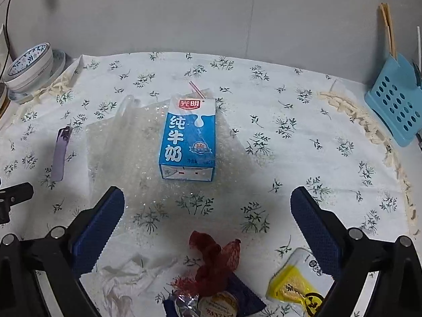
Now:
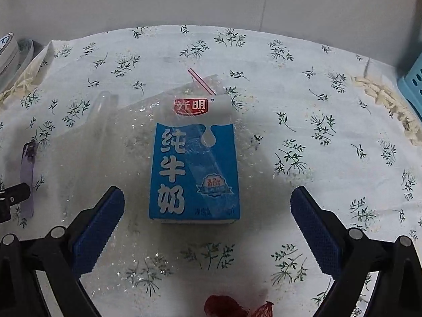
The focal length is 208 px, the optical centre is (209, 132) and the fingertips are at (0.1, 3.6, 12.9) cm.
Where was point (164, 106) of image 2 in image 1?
[172, 104]
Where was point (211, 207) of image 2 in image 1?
[197, 159]
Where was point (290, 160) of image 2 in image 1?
[257, 146]
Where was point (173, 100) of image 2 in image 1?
[178, 100]
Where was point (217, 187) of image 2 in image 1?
[202, 149]
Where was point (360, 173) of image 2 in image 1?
[316, 159]
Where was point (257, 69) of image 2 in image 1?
[240, 86]
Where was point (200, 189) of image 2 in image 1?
[191, 148]
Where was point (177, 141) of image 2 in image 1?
[180, 122]
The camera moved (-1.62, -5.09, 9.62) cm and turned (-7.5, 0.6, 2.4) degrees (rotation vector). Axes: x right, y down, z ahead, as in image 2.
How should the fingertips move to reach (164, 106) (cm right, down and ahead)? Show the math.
Match in image 1: (172, 104)
Lens distortion: small
With the camera's turn undone = (172, 104) rotated by (7.5, -0.6, -2.4) degrees = (167, 77)
Disparity in y = 77 − 106 = -29 px
Pixels from centre = 77 − 132 = -55 px
Depth = (focal length × move down − pixels from centre × move ahead) ÷ disparity = (208 × (-5.09) − (-55) × 9.62) ÷ (-29) = (-1058.72 − (-529.1)) ÷ (-29) = -529.62 ÷ (-29) = 18.3 cm
Right of the camera = (x − centre x) × depth ÷ focal length = (164 − 209) × 18.3 ÷ 208 = -4.0 cm
Down from the camera = (y − centre y) × depth ÷ focal length = (106 − 132) × 18.3 ÷ 208 = -2.3 cm
From the fingertips = (right, down, depth) − fingertips = (-4.0, -2.3, 18.3) − (0.1, 3.6, 12.9) = (-4.1, -5.9, 5.4) cm
Would closing now pinch that exact spot? no
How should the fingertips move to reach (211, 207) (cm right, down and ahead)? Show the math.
Match in image 1: (197, 159)
Lens distortion: small
With the camera's turn undone = (197, 159) rotated by (7.5, -0.6, -2.4) degrees = (195, 132)
Disparity in y = 132 − 207 = -75 px
Pixels from centre = 132 − 132 = 0 px
Depth = (focal length × move down − pixels from centre × move ahead) ÷ disparity = (208 × (-5.09) − 0 × 9.62) ÷ (-75) = (-1058.72 − 0) ÷ (-75) = -1058.72 ÷ (-75) = 14.1 cm
Right of the camera ≈ 0.2 cm
Down from the camera ≈ 5.4 cm
From the fingertips = (right, down, depth) − fingertips = (0.2, 5.4, 14.1) − (0.1, 3.6, 12.9) = (0.1, 1.8, 1.2) cm
Would closing now pinch that exact spot? no
